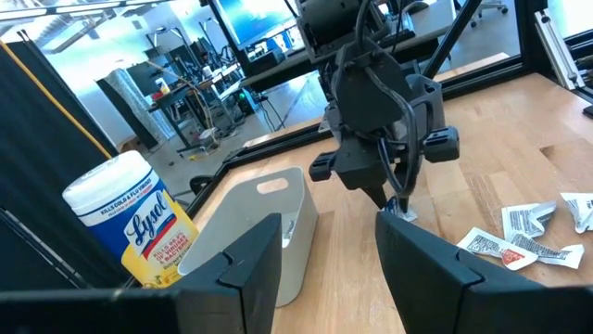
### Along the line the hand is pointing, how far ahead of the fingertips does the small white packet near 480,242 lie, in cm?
17

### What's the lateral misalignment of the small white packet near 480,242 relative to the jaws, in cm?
right 17

